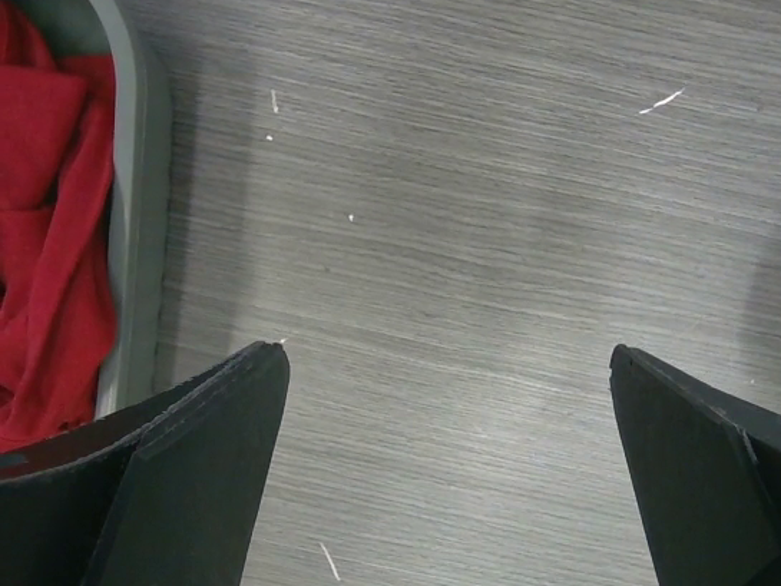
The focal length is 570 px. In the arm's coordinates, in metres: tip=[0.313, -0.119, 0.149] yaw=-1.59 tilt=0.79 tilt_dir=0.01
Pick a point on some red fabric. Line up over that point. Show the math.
Red fabric: pixel (55, 103)
Where the gripper would land: (456, 306)
Error right in the picture ≈ -0.165 m
Error up in the picture ≈ 0.089 m
Picture right, in the arm's axes = (cos(yaw), sin(yaw)) = (cos(-1.59), sin(-1.59)) = (-0.019, -1.000)
Picture up, in the arm's axes = (-sin(yaw), cos(yaw)) = (1.000, -0.019)
Move = error right · picture right + error up · picture up = -0.165 · (-0.019, -1.000) + 0.089 · (1.000, -0.019) = (0.092, 0.163) m
Goal = tip + move = (0.313, -0.119) + (0.092, 0.163) = (0.405, 0.044) m
Length of the move = √(0.092² + 0.163²) = 0.187 m
Already lined up (within 0.02 m)? 0.187 ≥ 0.02, so no
